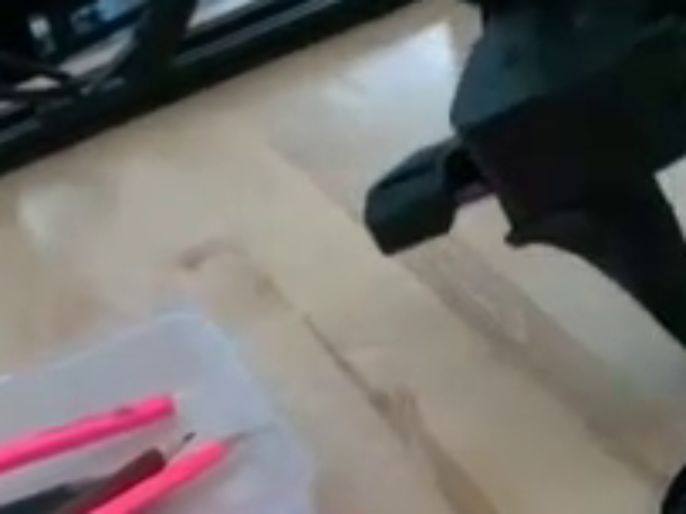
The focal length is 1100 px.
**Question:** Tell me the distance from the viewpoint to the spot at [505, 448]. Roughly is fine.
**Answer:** 35 cm

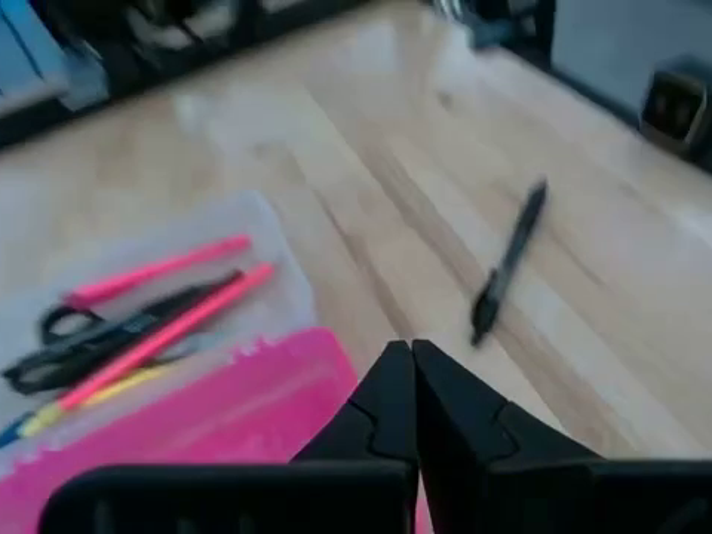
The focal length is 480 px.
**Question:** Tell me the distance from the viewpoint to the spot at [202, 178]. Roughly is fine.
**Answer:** 44 cm

